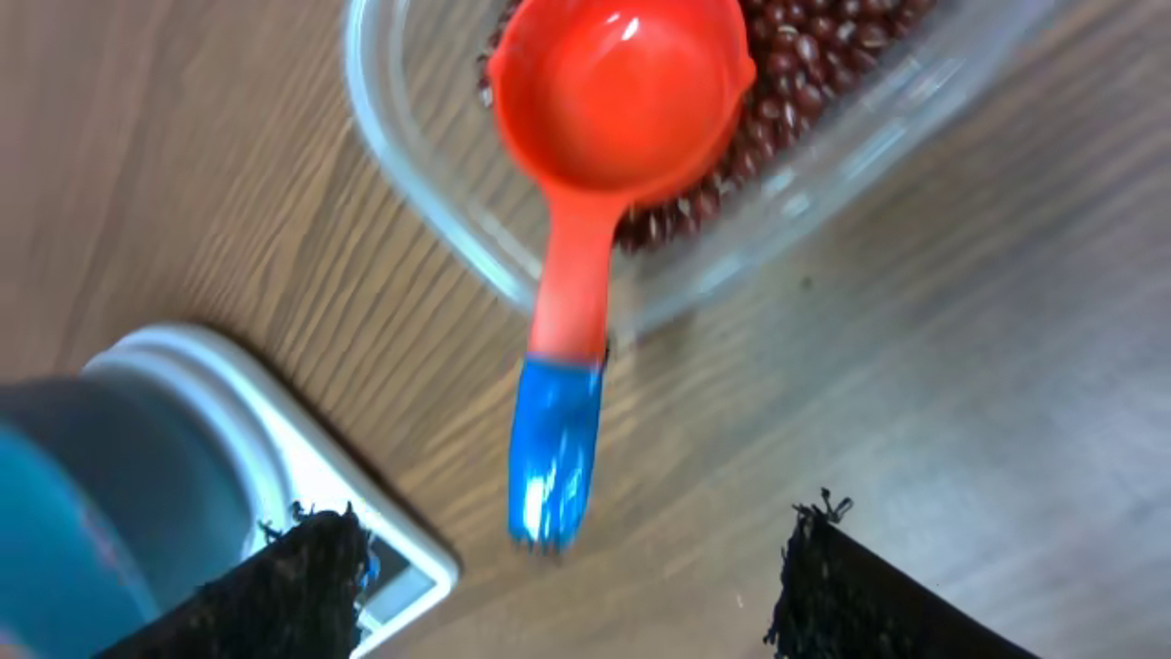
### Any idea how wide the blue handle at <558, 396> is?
2.2 cm

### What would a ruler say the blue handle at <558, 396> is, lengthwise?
4.8 cm

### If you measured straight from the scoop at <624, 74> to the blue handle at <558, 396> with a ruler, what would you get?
9.1 cm

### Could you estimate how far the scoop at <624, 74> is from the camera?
16.5 cm

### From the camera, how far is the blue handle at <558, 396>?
15.1 cm

